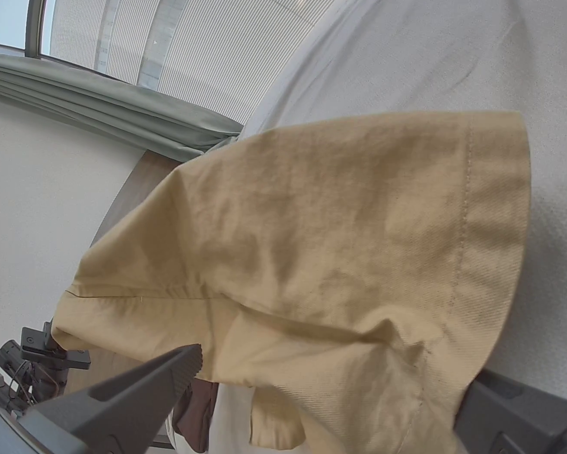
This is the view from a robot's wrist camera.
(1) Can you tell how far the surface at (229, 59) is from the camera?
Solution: 1018 mm.
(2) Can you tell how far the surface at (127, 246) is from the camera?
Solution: 166 mm.
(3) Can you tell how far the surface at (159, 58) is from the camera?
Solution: 985 mm.
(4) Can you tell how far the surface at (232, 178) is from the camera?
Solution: 123 mm.
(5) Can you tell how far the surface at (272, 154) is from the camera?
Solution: 110 mm.
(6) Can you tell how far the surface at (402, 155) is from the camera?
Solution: 75 mm.
